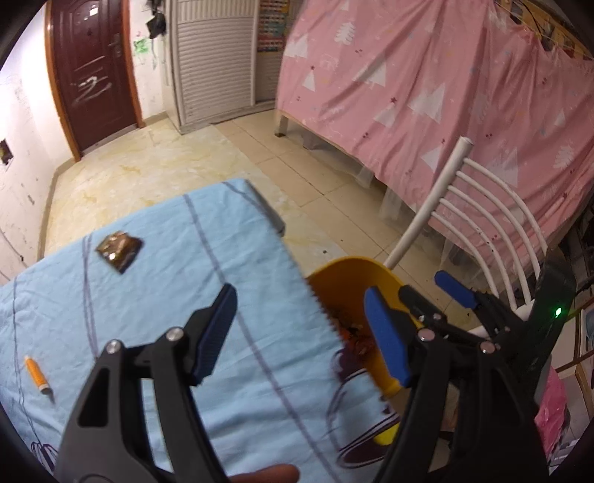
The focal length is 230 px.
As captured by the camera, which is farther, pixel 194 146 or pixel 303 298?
pixel 194 146

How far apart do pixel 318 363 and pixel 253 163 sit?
5.067 feet

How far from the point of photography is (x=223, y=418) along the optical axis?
0.132 m

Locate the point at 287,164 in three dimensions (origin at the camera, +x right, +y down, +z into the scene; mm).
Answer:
(-91, -507, 1588)

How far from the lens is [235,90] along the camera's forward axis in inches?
69.56

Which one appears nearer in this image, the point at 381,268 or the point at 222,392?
the point at 222,392

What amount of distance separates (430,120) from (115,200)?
6.521ft

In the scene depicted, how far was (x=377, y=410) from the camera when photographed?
149 mm

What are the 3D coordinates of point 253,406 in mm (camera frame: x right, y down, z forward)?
(-38, 138, 143)

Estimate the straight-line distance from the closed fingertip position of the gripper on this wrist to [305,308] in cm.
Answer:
8.2

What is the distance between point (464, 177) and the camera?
1.163 ft

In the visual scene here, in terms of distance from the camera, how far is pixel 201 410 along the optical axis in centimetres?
13.4

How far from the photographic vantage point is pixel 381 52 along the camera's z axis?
0.889 meters

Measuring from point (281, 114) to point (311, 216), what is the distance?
0.944 meters

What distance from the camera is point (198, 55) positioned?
4.180 feet

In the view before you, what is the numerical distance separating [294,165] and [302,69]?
2.313 feet

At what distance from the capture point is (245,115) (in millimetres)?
2027

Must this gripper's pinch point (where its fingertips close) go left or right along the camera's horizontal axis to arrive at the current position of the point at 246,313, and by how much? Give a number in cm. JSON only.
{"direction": "left", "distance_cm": 4.9}

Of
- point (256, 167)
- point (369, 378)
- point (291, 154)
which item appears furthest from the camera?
point (291, 154)

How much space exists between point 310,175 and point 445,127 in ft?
3.073

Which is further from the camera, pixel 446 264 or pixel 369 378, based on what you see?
pixel 446 264

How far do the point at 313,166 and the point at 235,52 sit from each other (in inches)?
50.23

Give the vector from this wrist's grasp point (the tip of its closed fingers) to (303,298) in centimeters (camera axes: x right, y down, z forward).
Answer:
(0.4, 2.5, 8.2)

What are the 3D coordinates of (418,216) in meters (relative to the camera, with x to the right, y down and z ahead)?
(0.269, -0.042, 0.470)

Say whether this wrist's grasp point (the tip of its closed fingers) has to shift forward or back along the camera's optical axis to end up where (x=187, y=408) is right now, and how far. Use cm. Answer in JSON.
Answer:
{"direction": "back", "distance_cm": 8.8}

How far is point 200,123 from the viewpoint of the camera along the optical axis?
5.836 feet

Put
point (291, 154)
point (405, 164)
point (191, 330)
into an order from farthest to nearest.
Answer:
point (291, 154) → point (405, 164) → point (191, 330)
